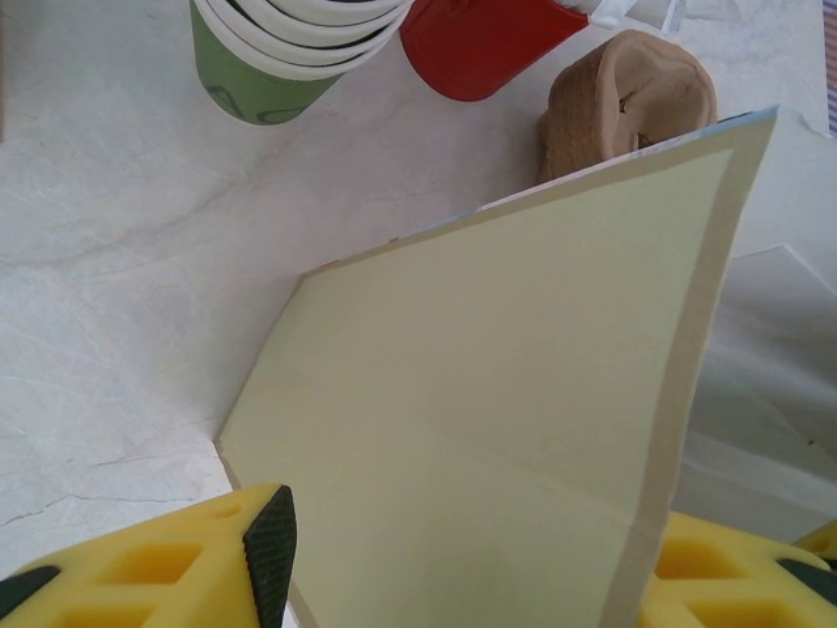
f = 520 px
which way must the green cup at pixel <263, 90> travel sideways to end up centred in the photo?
right
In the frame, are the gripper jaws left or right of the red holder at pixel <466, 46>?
left
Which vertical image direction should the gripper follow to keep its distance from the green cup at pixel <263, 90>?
down
